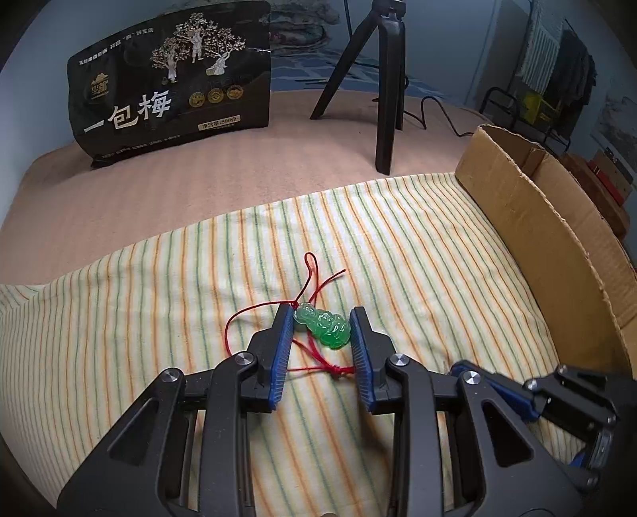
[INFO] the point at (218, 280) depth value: 12.4 centimeters
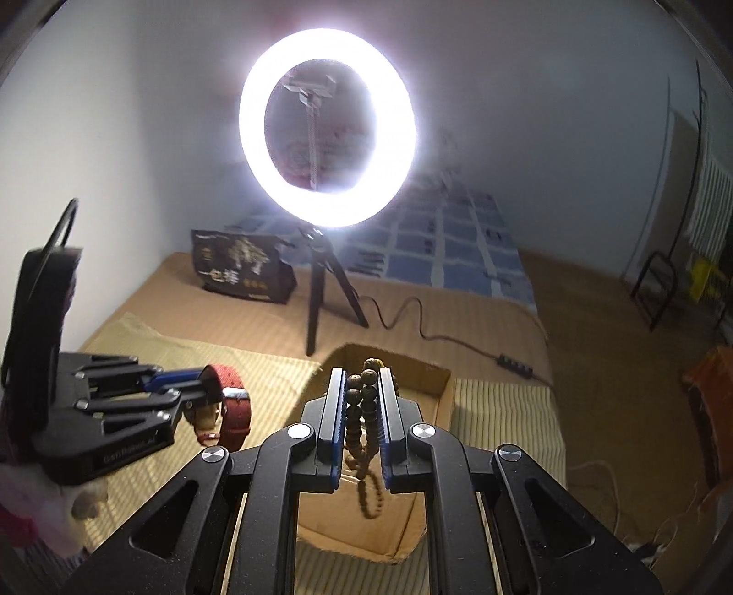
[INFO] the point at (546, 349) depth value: 47.4 centimeters
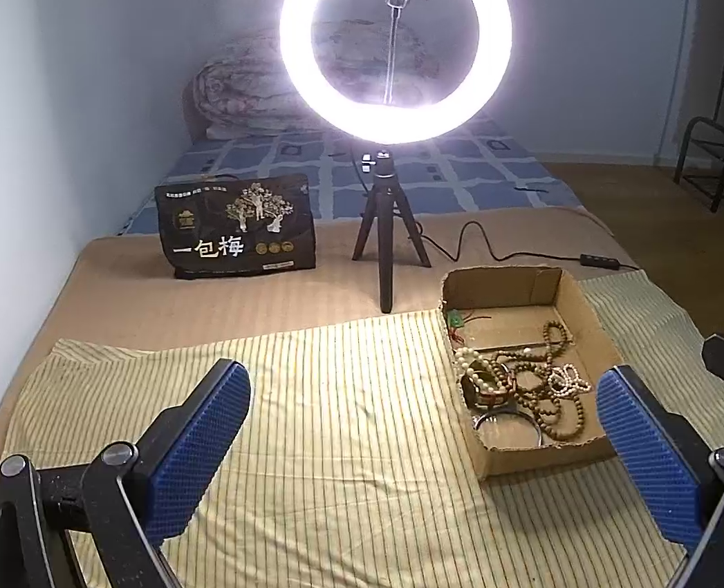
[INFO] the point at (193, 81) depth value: 114.5 centimeters
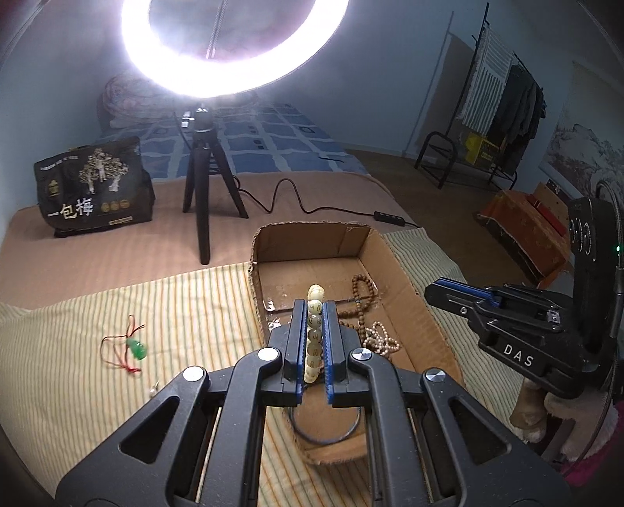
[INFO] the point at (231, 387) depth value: 6.1 centimeters
